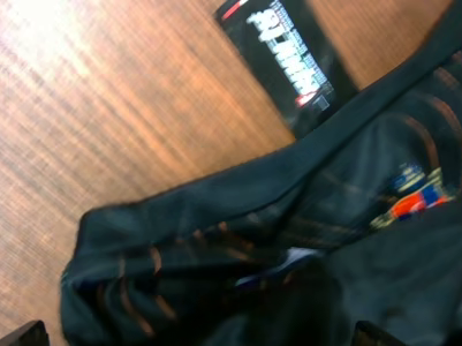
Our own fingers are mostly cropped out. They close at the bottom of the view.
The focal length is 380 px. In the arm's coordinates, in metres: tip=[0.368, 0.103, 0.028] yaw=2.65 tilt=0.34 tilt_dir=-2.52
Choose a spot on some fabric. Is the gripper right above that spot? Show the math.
Fabric: at (227, 276)
Spot straight below the gripper: (182, 285)
Gap right in the image ≈ 0.017 m
Gap up in the image ≈ 0.002 m
Image right, in the arm's axes = (cos(yaw), sin(yaw)) = (cos(2.65), sin(2.65)) = (-0.882, 0.472)
Image up, in the arm's axes = (-sin(yaw), cos(yaw)) = (-0.472, -0.882)
Move = gap right * image right + gap up * image up = 0.017 * (-0.882, 0.472) + 0.002 * (-0.472, -0.882) = (-0.016, 0.006) m
Target = tip + move = (0.368, 0.103) + (-0.016, 0.006) = (0.352, 0.109) m
Length of the move = sqrt((-0.016)^2 + 0.006^2) = 0.017 m
Lined up (within 0.02 m)? 0.017 < 0.02, so yes
